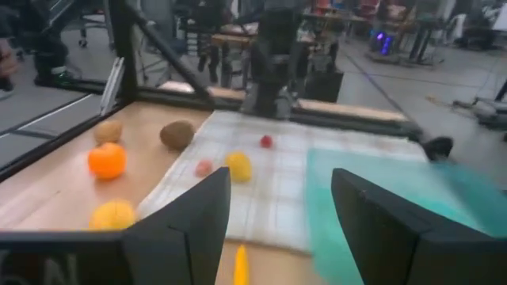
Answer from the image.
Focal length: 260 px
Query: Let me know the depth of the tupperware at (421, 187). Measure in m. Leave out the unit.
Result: 0.414
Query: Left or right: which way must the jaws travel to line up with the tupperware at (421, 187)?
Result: right
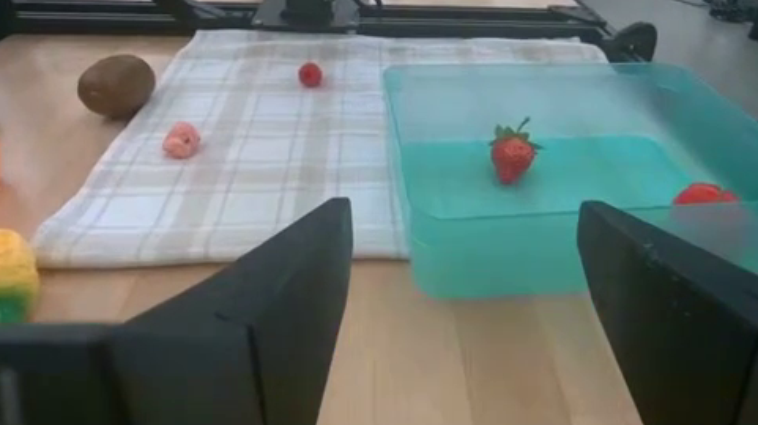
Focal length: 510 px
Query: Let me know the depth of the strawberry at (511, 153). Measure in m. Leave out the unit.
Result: 0.382
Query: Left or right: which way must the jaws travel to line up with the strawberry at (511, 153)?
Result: right
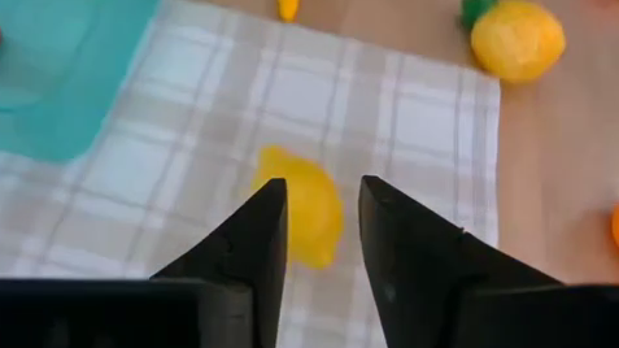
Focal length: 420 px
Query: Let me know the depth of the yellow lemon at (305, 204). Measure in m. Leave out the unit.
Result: 0.185
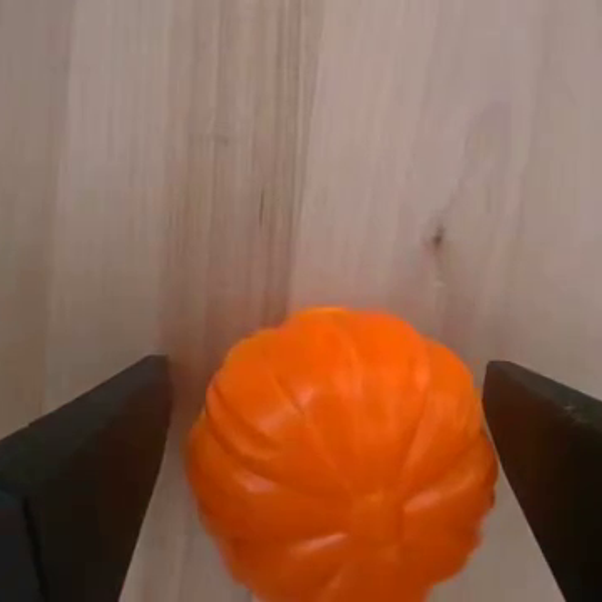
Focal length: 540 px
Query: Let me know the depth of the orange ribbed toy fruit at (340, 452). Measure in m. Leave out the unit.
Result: 0.075
